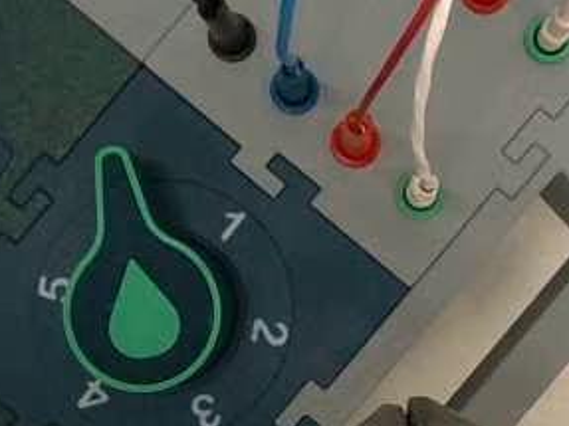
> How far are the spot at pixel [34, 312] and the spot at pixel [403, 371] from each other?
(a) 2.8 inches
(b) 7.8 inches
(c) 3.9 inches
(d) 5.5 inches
(d)
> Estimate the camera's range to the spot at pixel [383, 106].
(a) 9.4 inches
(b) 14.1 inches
(a)
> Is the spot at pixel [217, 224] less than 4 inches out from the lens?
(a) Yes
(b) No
(b)
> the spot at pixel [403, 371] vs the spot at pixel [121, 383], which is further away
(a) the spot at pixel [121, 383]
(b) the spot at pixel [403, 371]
(b)
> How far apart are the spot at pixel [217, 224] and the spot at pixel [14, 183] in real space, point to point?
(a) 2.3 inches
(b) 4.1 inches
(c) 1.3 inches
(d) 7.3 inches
(a)
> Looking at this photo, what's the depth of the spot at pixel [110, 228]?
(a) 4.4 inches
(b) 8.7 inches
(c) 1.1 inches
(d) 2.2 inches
(b)
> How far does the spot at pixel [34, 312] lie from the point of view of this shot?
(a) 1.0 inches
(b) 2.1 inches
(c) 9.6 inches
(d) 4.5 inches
(c)
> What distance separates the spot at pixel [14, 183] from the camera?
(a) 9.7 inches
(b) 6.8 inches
(a)
